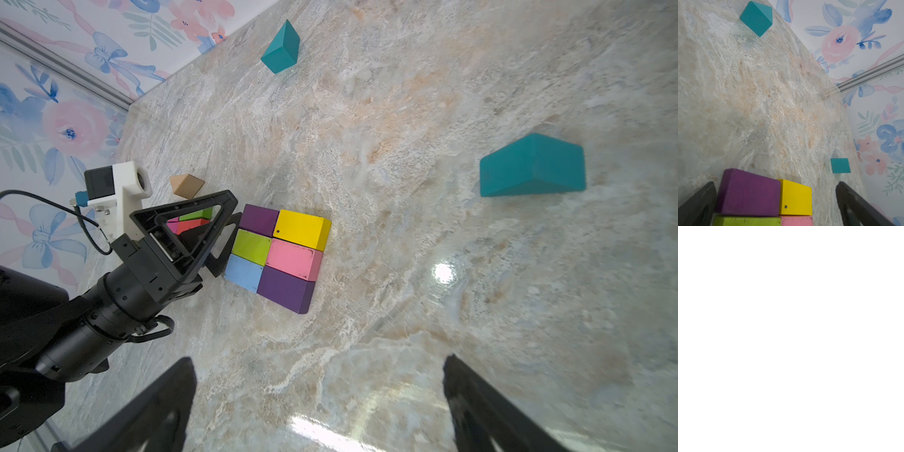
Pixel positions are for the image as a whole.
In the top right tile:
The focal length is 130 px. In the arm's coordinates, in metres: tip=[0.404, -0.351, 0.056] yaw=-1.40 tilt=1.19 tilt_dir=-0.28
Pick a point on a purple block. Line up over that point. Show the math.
Purple block: pixel (749, 192)
Where the gripper would land: (753, 187)
Offset right in the image: about -0.005 m
Offset up in the image: about -0.003 m
Image right, in the arm's axes = (cos(yaw), sin(yaw)) = (cos(-1.40), sin(-1.40)) = (0.170, -0.985)
Image up, in the arm's axes = (-sin(yaw), cos(yaw)) = (0.985, 0.170)
Move = offset right * image right + offset up * image up = -0.005 * (0.170, -0.985) + (-0.003) * (0.985, 0.170) = (-0.004, 0.004) m
Target = tip + move = (0.404, -0.351) + (-0.004, 0.004) = (0.400, -0.347) m
Distance to move = sqrt((-0.004)^2 + 0.004^2) = 0.006 m
Lined up to begin with (within 0.02 m)? 0.006 < 0.02, so yes
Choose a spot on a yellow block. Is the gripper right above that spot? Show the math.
Yellow block: pixel (795, 197)
Where the gripper would land: (753, 187)
Offset right in the image: about 0.060 m
Offset up in the image: about -0.008 m
Image right, in the arm's axes = (cos(yaw), sin(yaw)) = (cos(-1.40), sin(-1.40)) = (0.170, -0.985)
Image up, in the arm's axes = (-sin(yaw), cos(yaw)) = (0.985, 0.170)
Move = offset right * image right + offset up * image up = 0.060 * (0.170, -0.985) + (-0.008) * (0.985, 0.170) = (0.002, -0.060) m
Target = tip + move = (0.404, -0.351) + (0.002, -0.060) = (0.406, -0.411) m
Distance to move = sqrt(0.002^2 + (-0.060)^2) = 0.060 m
Lined up (within 0.02 m)? 0.060 >= 0.02, so no
